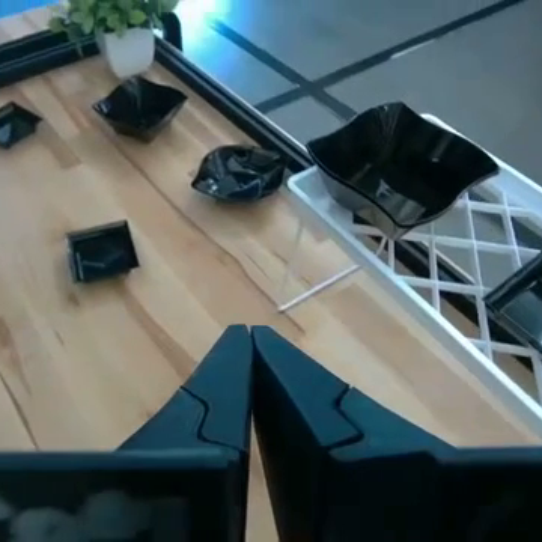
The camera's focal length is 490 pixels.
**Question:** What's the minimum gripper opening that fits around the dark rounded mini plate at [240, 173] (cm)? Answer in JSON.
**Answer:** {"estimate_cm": 9.0}

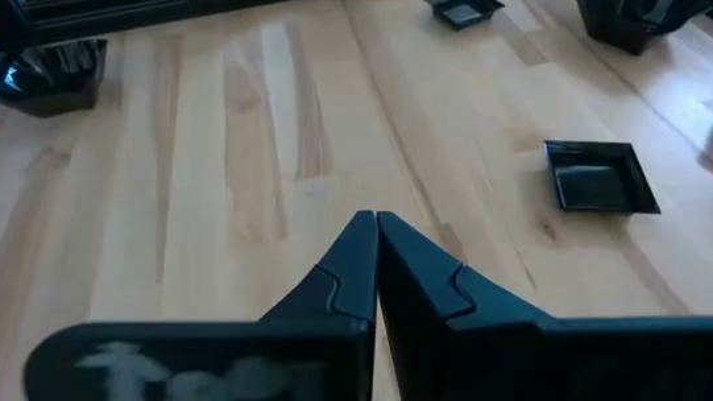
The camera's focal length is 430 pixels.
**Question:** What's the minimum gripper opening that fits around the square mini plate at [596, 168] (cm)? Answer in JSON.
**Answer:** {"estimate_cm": 5.9}

